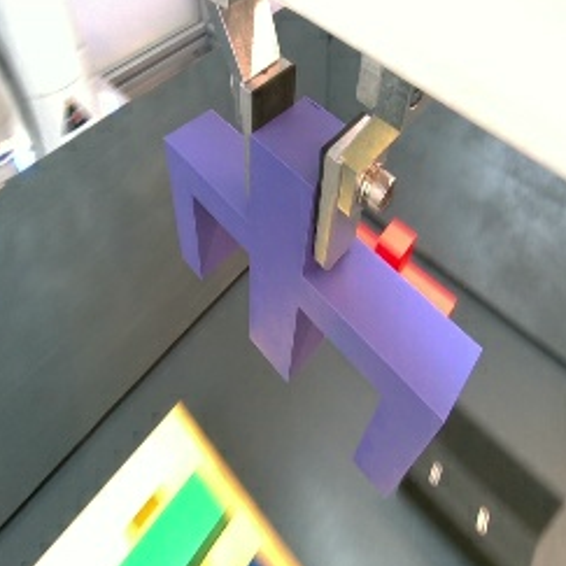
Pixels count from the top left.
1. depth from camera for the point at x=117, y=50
81.6 centimetres
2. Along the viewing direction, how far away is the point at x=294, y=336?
18.0 centimetres
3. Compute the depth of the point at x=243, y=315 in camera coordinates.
47.7 centimetres
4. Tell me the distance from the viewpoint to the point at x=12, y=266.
35.0 centimetres
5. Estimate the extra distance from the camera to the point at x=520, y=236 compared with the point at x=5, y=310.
12.0 centimetres
